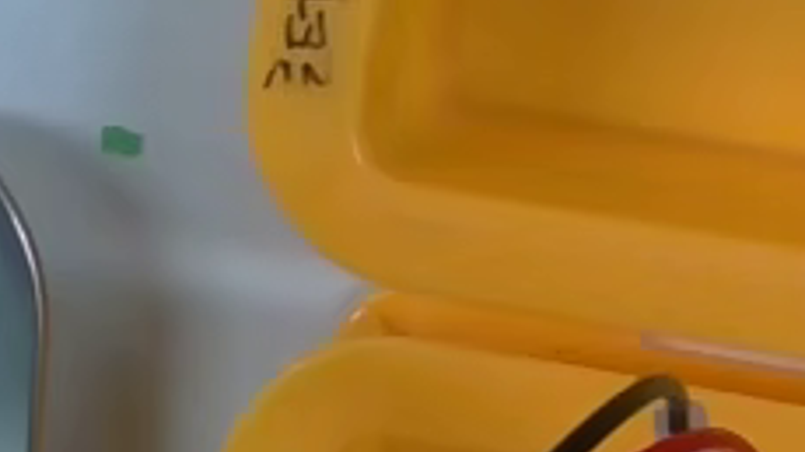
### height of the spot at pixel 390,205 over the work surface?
about 6.9 cm

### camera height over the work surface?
about 25.6 cm

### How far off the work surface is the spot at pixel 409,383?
about 6.9 cm

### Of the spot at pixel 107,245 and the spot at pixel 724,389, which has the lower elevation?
the spot at pixel 107,245

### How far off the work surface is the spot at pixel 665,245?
about 6.8 cm

